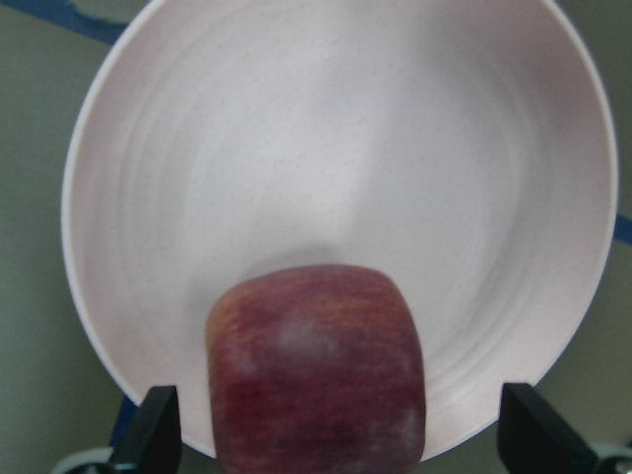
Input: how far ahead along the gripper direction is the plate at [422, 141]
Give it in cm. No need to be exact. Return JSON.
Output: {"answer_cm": 6}
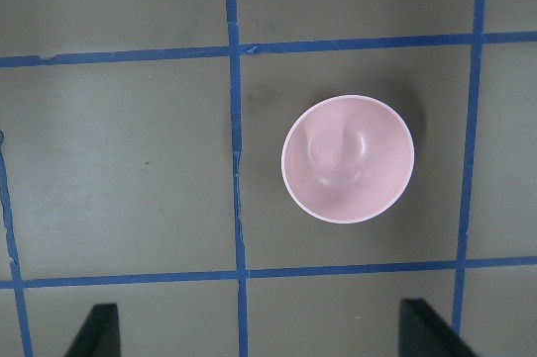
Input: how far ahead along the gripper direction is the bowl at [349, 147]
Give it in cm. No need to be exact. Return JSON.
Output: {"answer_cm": 31}
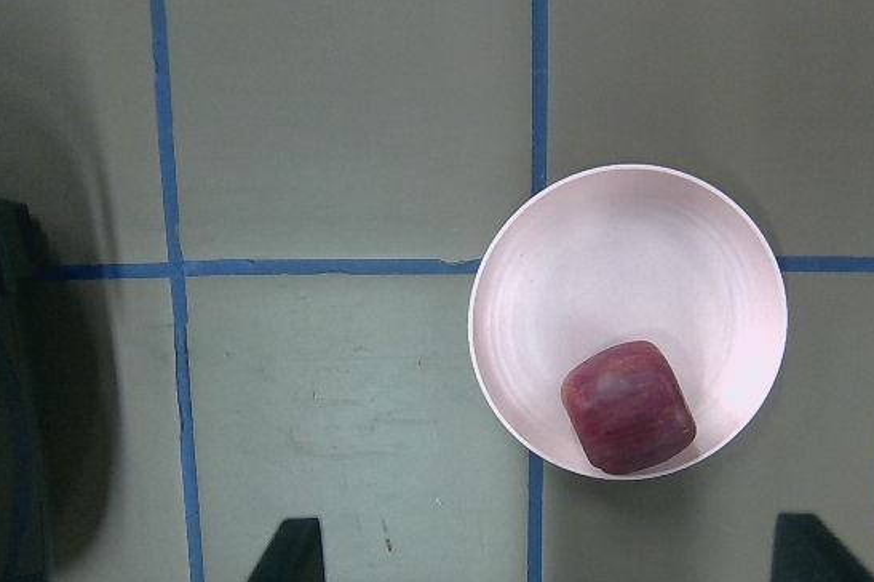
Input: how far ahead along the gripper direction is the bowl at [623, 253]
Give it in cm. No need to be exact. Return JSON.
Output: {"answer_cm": 34}
